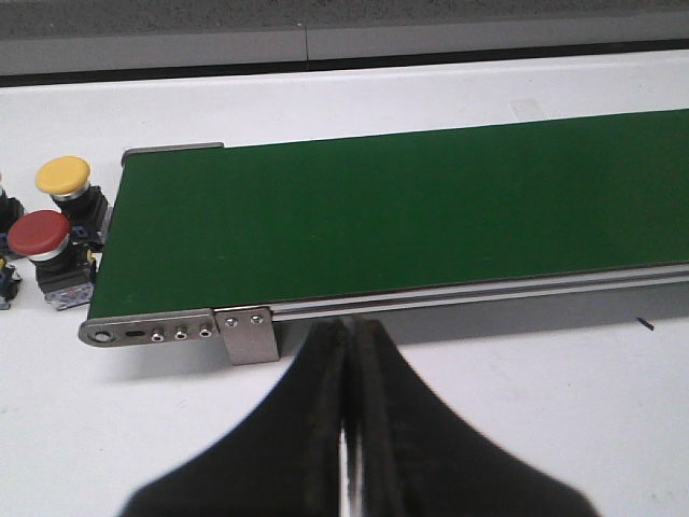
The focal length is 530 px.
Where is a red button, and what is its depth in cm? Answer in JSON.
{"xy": [42, 235], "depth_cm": 35.6}
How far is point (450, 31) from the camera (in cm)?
58.7
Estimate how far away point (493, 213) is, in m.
0.371
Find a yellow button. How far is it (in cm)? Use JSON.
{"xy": [64, 179], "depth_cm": 39.0}
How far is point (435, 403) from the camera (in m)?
0.082
